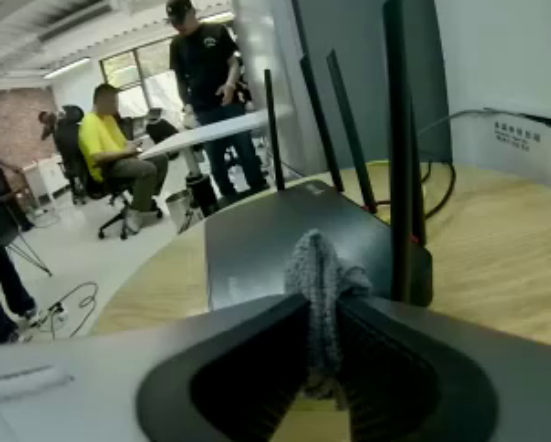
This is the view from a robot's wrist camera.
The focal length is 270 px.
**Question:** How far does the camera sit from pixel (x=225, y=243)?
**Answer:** 30.0 cm

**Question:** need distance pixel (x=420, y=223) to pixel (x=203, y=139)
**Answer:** 105.8 cm

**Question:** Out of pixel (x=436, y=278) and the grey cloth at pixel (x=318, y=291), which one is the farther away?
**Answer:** pixel (x=436, y=278)

